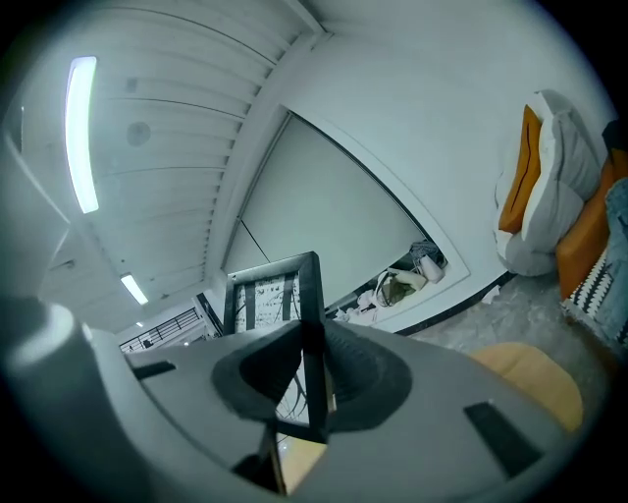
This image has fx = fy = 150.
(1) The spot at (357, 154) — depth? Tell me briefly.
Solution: From where the picture was taken, the spot at (357, 154) is about 1.01 m away.
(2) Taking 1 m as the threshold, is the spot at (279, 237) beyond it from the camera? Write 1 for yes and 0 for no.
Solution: 1
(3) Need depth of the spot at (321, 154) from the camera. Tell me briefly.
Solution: Looking through the camera, the spot at (321, 154) is about 1.36 m away.
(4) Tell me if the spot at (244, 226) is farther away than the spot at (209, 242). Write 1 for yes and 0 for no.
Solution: 0
